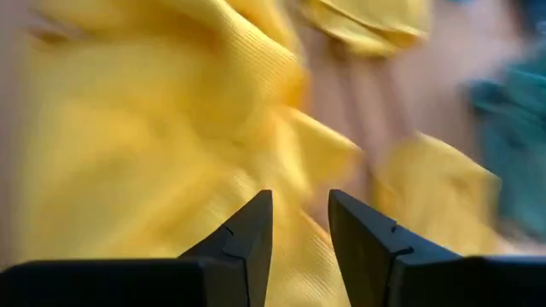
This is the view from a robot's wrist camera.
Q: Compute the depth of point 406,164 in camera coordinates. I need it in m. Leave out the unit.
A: 0.293
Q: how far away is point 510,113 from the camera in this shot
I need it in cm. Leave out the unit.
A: 32.5
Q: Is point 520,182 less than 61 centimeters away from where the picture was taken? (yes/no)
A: yes
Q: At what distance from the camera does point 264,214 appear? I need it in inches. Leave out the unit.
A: 3.2
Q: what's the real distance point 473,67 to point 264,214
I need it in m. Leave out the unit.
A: 0.451
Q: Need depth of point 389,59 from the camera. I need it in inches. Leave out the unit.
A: 13.5
